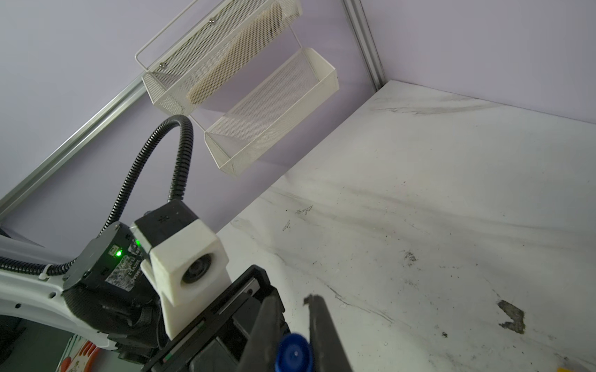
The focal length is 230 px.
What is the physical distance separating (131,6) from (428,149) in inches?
25.60

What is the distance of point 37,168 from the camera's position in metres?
0.51

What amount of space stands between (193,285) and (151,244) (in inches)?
1.16

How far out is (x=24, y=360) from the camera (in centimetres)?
81.0

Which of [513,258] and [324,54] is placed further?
[324,54]

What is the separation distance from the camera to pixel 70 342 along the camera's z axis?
29.60 inches

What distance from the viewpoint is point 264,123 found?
603 millimetres

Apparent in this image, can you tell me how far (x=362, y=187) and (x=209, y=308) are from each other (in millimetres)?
394

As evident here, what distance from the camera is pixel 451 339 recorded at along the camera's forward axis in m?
0.29

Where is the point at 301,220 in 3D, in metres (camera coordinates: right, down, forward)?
(0.008, 0.074, 0.544)

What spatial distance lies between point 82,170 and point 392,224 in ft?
2.32

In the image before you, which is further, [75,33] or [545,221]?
[75,33]

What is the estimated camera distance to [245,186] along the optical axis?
72.6 centimetres

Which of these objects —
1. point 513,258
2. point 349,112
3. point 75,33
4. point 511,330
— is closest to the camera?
point 511,330

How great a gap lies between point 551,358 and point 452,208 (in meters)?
0.18

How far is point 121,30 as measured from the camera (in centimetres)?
45.9

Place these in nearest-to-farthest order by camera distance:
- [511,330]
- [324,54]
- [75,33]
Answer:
1. [511,330]
2. [75,33]
3. [324,54]

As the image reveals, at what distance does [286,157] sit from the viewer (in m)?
0.73

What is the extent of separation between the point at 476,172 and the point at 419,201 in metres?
0.10

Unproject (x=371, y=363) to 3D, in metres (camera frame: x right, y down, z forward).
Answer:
(0.096, 0.218, 0.321)

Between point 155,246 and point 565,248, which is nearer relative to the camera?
point 155,246

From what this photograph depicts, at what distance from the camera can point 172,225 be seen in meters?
0.13

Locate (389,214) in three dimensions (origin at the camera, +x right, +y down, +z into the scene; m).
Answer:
(0.164, 0.047, 0.433)
